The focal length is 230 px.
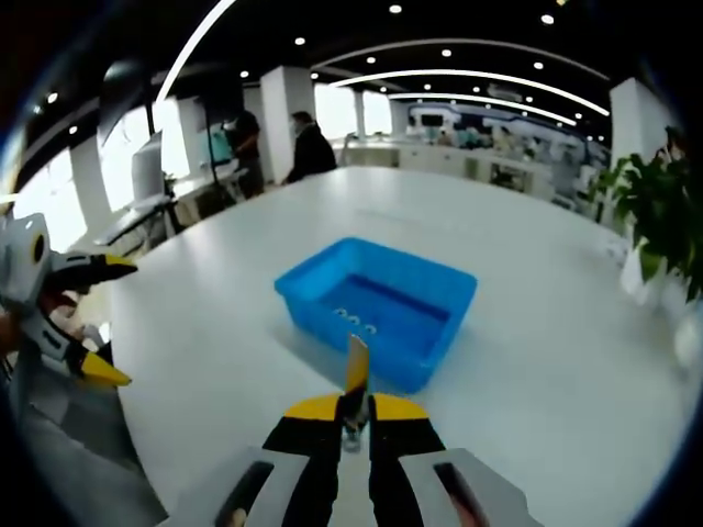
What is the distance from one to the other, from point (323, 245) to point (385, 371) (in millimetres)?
267

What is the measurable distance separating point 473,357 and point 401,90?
6457mm

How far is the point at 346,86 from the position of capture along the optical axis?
4.04 metres

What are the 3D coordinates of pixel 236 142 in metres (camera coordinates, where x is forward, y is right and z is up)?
(1.786, -1.162, 1.350)

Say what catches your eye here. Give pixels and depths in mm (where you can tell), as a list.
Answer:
- tweezers [357,368]
- container [379,302]: 264 mm

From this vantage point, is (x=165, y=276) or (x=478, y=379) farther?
(x=165, y=276)

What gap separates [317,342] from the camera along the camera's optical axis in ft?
0.75

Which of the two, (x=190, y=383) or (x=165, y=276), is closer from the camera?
(x=190, y=383)

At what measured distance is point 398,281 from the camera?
266 millimetres

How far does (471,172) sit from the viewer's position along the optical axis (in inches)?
94.03

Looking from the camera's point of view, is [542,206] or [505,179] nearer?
[542,206]

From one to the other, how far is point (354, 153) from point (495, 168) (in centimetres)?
278.1

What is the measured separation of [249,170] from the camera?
205.1 centimetres

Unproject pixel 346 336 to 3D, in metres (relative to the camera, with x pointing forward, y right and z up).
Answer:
(0.190, -0.007, -0.048)

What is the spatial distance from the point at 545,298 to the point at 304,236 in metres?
0.42

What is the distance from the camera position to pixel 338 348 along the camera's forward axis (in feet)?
0.69

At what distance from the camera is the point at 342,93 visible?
4.08 metres

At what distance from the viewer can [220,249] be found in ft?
1.39
